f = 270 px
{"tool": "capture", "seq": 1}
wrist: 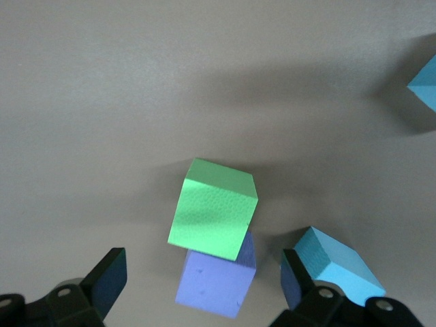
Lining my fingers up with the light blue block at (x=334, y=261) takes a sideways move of 110mm to the right.
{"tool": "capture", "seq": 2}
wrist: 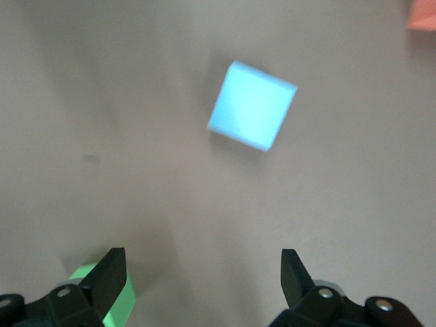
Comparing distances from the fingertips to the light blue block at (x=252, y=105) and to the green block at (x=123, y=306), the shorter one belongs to the light blue block.
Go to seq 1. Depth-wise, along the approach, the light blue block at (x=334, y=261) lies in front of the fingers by 62mm.
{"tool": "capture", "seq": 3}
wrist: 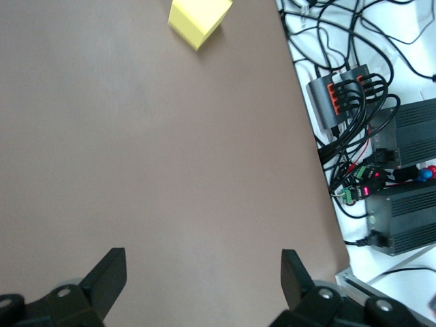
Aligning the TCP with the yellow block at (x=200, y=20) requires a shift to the left.
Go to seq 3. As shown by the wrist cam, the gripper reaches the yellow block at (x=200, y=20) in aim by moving up.
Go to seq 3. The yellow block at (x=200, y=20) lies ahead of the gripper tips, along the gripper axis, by 225mm.
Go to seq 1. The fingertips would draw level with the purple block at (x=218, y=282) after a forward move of 66mm.
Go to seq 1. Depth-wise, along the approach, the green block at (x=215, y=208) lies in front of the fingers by 48mm.
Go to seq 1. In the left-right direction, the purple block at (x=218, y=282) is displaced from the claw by 9mm to the right.
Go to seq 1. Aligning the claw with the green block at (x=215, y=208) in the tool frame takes 7mm to the right and 24mm up.
